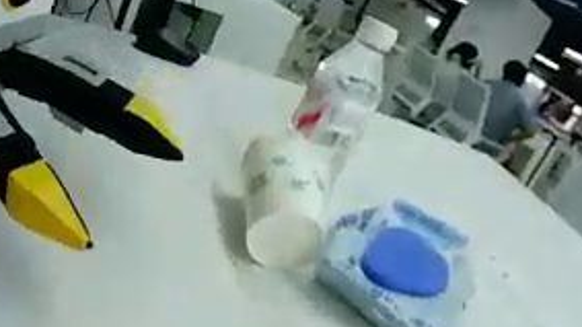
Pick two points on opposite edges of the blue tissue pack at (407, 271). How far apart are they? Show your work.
True span ≈ 13.2 cm
Edge pixels: (342, 216), (460, 316)
Span in pixels = √((460 − 342)² + (316 − 216)²) = 155 px
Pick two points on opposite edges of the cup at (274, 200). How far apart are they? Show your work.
True span ≈ 6.2 cm
Edge pixels: (243, 200), (323, 200)
Span in pixels = 323 − 243 = 80 px
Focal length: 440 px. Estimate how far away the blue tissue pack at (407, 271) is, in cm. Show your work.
Depth = focal length × true span ÷ span in pixels = 440 × 13.2 ÷ 155 = 37.5 cm
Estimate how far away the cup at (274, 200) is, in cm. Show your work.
Depth = focal length × true span ÷ span in pixels = 440 × 6.2 ÷ 80 = 34.1 cm
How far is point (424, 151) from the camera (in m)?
1.049
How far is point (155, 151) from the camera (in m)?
0.252
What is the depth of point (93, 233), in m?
0.265
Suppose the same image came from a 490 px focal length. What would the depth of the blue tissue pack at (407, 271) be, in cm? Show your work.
Depth = focal length × true span ÷ span in pixels = 490 × 13.2 ÷ 155 = 41.7 cm
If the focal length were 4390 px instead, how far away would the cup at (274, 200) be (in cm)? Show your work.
Depth = focal length × true span ÷ span in pixels = 4390 × 6.2 ÷ 80 = 340.2 cm
